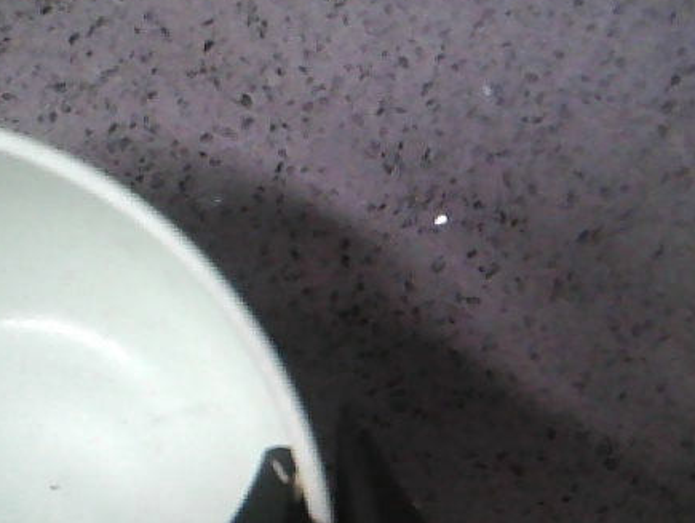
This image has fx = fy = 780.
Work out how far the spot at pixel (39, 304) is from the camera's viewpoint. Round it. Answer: 0.14 m
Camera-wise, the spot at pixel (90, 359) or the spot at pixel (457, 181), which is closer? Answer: The spot at pixel (90, 359)
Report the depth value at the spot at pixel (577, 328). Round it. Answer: 0.17 m
